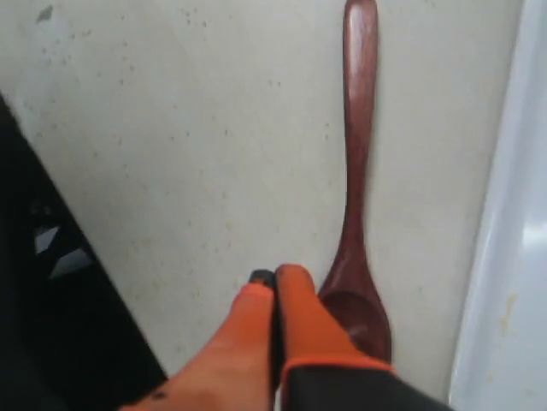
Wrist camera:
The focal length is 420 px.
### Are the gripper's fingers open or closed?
The gripper looks closed, or very nearly so, with its fingertips together.

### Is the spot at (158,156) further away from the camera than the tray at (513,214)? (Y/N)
Y

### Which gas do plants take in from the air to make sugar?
Carbon dioxide

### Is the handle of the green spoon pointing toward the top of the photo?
The handle does point toward the top, but the spoon is reddish-brown, not green.

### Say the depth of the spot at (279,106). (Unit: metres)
0.202 m

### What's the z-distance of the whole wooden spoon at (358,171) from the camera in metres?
0.196 m

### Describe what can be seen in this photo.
A reddish-brown wooden spoon lies on a pale, speckled surface, with its handle toward the top of the view. Orange and black gripper fingers reach in from the bottom and cover part of the spoon's scoop. A dark area fills the lower left, and a shiny white object with a raised edge runs along the right side.

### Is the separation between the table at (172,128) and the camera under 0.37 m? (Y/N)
Y

